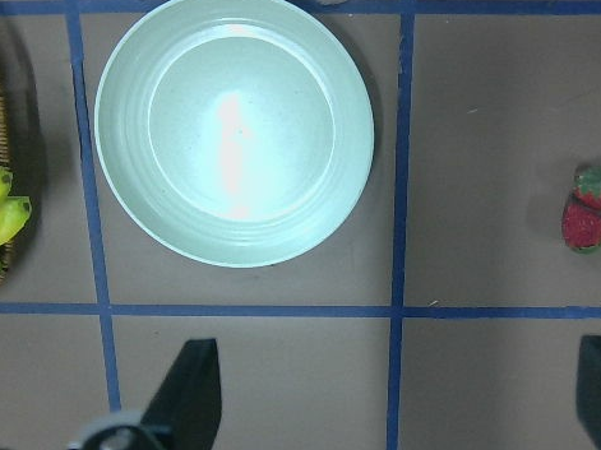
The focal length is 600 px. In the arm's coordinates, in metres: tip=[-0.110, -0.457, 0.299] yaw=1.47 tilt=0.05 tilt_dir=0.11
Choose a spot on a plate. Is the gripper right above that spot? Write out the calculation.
Plate: pixel (235, 114)
Where the gripper would land: (374, 158)
Error right in the image ≈ -0.102 m
Error up in the image ≈ 0.033 m
Image right, in the arm's axes = (cos(yaw), sin(yaw)) = (cos(1.47), sin(1.47)) = (0.101, 0.995)
Image up, in the arm's axes = (-sin(yaw), cos(yaw)) = (-0.995, 0.101)
Move = error right × image right + error up × image up = -0.102 × (0.101, 0.995) + 0.033 × (-0.995, 0.101) = (-0.043, -0.098) m
New position = tip + move = (-0.110, -0.457) + (-0.043, -0.098) = (-0.153, -0.555) m
Distance to move = √((-0.043)² + (-0.098)²) = 0.107 m
Lined up (within 0.02 m)? 0.107 ≥ 0.02, so no
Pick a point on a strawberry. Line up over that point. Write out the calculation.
Strawberry: pixel (595, 181)
Where the gripper would land: (374, 158)
Error right in the image ≈ 0.160 m
Error up in the image ≈ -0.019 m
Image right, in the arm's axes = (cos(yaw), sin(yaw)) = (cos(1.47), sin(1.47)) = (0.101, 0.995)
Image up, in the arm's axes = (-sin(yaw), cos(yaw)) = (-0.995, 0.101)
Move = error right × image right + error up × image up = 0.160 × (0.101, 0.995) + (-0.019) × (-0.995, 0.101) = (0.035, 0.157) m
New position = tip + move = (-0.110, -0.457) + (0.035, 0.157) = (-0.075, -0.300) m
Distance to move = √(0.035² + 0.157²) = 0.161 m
Lined up before the move (within 0.02 m)? 0.161 ≥ 0.02, so no
